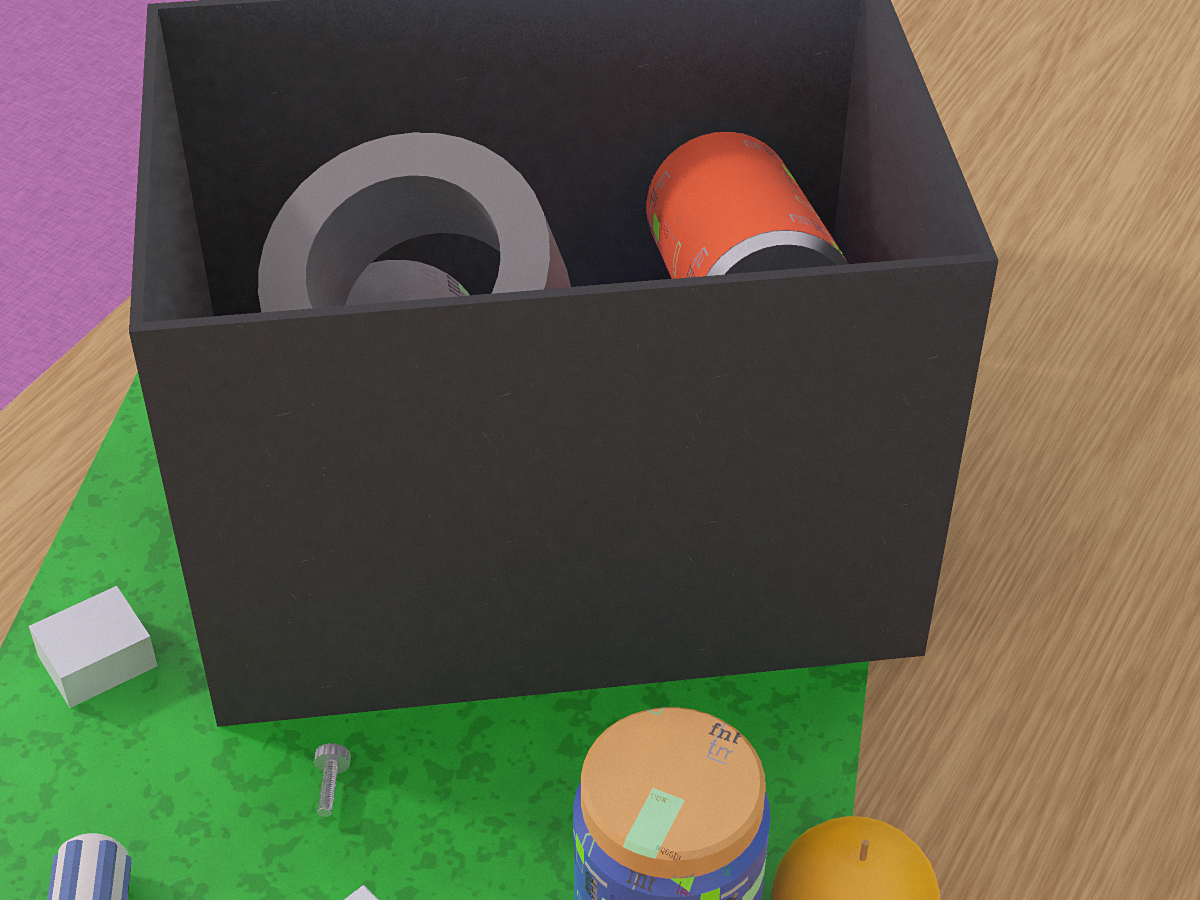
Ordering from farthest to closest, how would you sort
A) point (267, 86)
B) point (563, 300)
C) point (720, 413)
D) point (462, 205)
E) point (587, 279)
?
1. point (587, 279)
2. point (267, 86)
3. point (462, 205)
4. point (720, 413)
5. point (563, 300)

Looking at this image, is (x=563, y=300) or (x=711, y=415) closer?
(x=563, y=300)

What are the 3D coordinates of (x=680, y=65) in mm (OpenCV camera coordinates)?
(35, -165, 859)

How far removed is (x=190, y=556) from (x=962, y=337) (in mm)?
298

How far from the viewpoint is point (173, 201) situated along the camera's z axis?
2.628 ft

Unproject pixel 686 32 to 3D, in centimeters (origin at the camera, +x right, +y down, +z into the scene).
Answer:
(3.7, -17.7, 84.8)

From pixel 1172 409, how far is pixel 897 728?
0.798 feet

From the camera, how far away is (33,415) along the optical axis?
3.141ft

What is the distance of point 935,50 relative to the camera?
1173 millimetres

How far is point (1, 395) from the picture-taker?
6.068 feet

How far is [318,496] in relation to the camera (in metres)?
0.739

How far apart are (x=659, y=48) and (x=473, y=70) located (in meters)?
0.080

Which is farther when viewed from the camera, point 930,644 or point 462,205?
point 930,644

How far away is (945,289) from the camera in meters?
0.705

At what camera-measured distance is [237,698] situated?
2.678 feet

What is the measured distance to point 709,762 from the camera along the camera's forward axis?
2.254 ft

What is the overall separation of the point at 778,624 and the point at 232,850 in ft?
0.781
